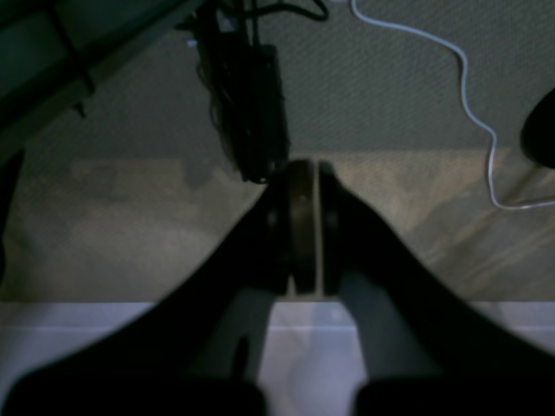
Please verify whether the lens is less than 10 cm from the surface at (148, 215). no
Distance of the surface at (421, 104) from the lens? In cm, please. 25.2
Estimate the true distance between the surface at (491, 242) and the surface at (475, 193). In cm, please. 8.5
Based on this photo, what's the distance between the surface at (294, 29) and the surface at (505, 252)? In cm, please. 34.6
Now determine: the surface at (265, 27) or the surface at (491, 242), which is farther from the camera? surface at (491, 242)
The surface at (148, 215) and the surface at (421, 104): distance? In cm, please. 27.2
